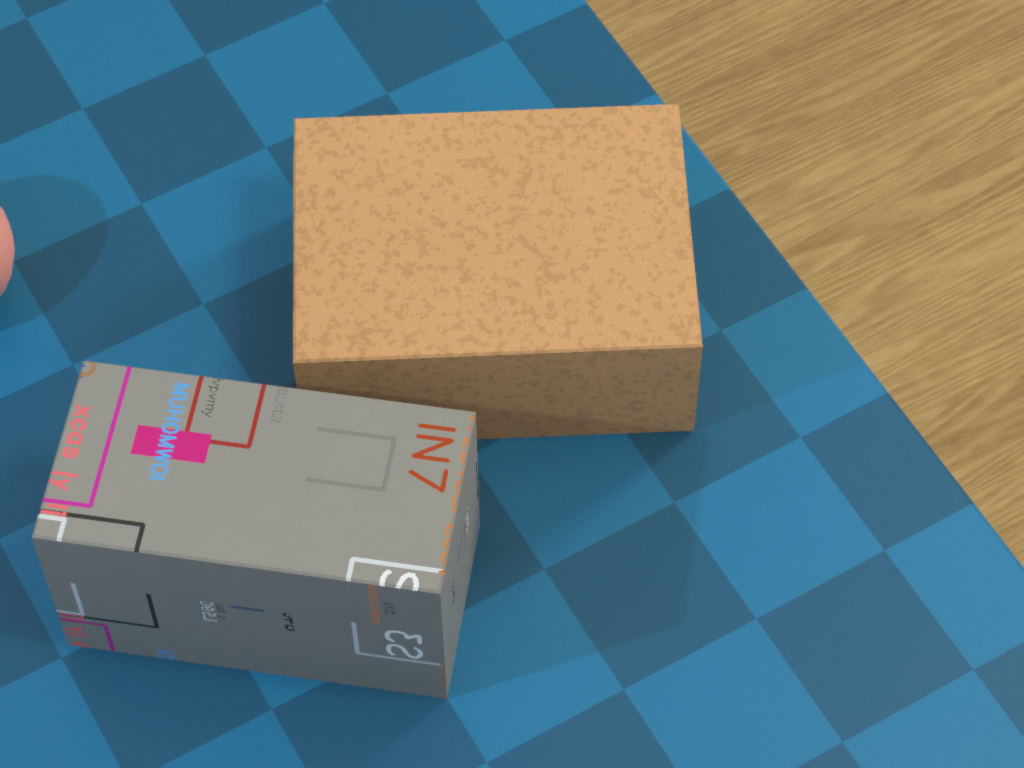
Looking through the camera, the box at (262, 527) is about 78 centimeters away.
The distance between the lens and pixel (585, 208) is 87 centimeters.
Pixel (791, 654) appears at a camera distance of 84 centimeters.
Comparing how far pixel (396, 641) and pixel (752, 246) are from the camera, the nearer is pixel (396, 641).
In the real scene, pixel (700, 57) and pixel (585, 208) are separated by 122 centimeters, point to point.
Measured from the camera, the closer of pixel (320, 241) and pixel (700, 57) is pixel (320, 241).
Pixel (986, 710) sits 83 centimeters from the camera.
